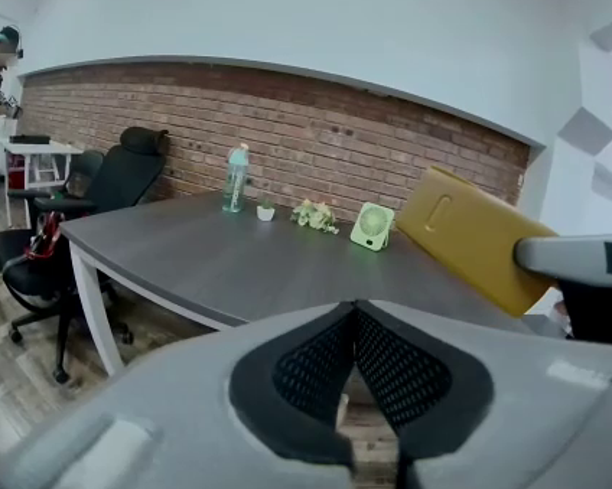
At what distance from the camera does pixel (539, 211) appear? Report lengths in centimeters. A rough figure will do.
74 centimetres.

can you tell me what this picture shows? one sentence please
a gripper's-eye view of a dark table by a brick wall, with a bottle, a little potted plant, some flowers and a green fan on it, a yellow object held up at the right, and a black office chair off to the left.

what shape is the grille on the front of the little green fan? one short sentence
the grille is round.

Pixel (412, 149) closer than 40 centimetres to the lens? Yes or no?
No.

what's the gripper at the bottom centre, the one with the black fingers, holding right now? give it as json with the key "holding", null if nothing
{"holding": null}

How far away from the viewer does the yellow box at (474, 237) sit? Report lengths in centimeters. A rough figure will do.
16 centimetres.

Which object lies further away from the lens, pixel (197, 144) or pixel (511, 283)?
Pixel (197, 144).

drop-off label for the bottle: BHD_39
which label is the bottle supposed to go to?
label BHD_39

